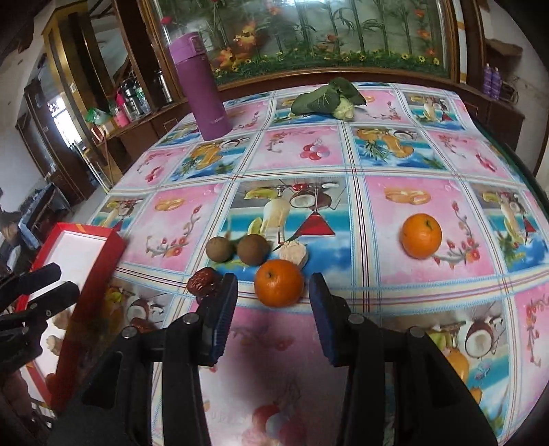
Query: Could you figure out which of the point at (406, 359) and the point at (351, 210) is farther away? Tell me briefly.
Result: the point at (351, 210)
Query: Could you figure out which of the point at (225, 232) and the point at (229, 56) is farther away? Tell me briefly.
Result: the point at (229, 56)
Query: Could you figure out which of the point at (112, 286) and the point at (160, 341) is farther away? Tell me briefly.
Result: the point at (112, 286)
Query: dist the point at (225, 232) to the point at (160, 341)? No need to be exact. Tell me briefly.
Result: 0.15m
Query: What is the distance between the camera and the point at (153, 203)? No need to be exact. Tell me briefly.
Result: Roughly 0.28m from the viewpoint.
